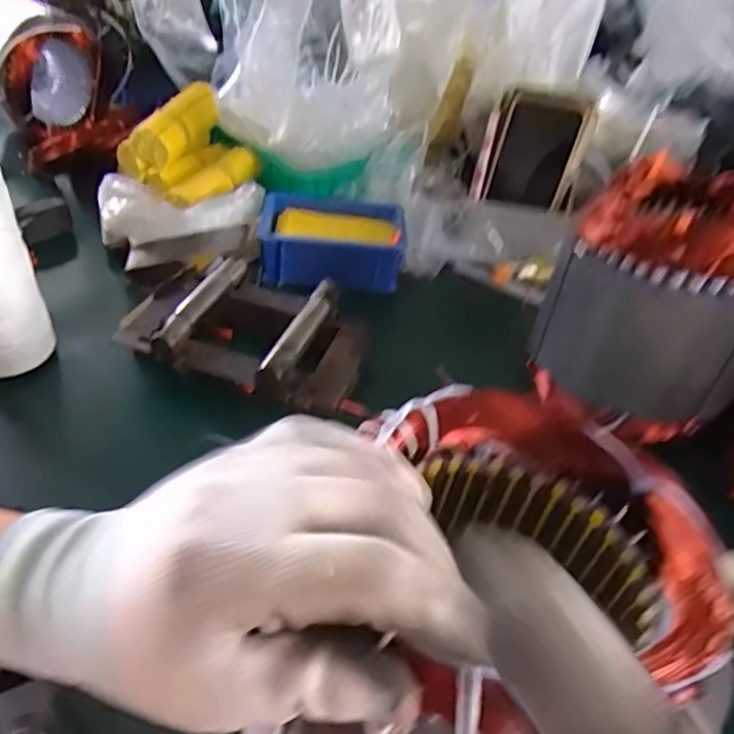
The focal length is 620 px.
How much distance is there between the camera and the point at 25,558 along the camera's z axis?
20.1 centimetres

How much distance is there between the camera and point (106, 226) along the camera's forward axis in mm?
646

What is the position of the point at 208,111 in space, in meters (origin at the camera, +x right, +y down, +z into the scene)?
(-0.188, -0.291, 0.743)

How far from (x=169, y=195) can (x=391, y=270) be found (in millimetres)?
262

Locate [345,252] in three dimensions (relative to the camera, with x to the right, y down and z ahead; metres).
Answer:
(-0.026, -0.111, 0.646)

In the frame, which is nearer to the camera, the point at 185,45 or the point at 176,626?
the point at 176,626

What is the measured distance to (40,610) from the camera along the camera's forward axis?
0.185 m

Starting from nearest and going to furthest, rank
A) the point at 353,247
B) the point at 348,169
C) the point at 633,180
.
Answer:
the point at 633,180
the point at 353,247
the point at 348,169

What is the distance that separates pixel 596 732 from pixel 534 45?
29.60 inches

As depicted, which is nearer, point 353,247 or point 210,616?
point 210,616

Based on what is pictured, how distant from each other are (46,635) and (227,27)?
0.703 m

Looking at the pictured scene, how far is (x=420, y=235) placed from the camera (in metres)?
0.685

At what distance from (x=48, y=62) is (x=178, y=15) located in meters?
0.198

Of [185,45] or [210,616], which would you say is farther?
[185,45]

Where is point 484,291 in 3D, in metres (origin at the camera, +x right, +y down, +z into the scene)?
(0.125, -0.079, 0.739)

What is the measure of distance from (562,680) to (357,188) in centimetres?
67.3

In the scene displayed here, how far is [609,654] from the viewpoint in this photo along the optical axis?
100mm

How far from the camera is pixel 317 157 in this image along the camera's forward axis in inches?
27.48

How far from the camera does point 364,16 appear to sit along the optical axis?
0.683 meters

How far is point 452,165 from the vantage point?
86.6 cm

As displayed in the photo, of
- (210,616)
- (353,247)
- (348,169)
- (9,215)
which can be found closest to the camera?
(210,616)

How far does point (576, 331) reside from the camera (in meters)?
0.520

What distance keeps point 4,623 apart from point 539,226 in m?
0.689
